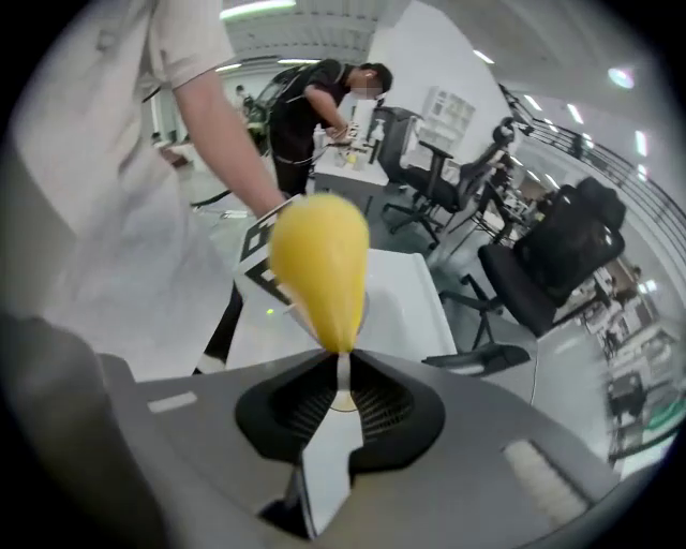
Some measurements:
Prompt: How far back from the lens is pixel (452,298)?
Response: 88.5cm

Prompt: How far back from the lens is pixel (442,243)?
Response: 141.8cm

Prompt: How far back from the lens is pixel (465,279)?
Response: 108.0cm

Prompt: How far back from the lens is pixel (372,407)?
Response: 7.8cm

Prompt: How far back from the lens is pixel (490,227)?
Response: 105.2cm

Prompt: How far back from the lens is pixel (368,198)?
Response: 93.6cm

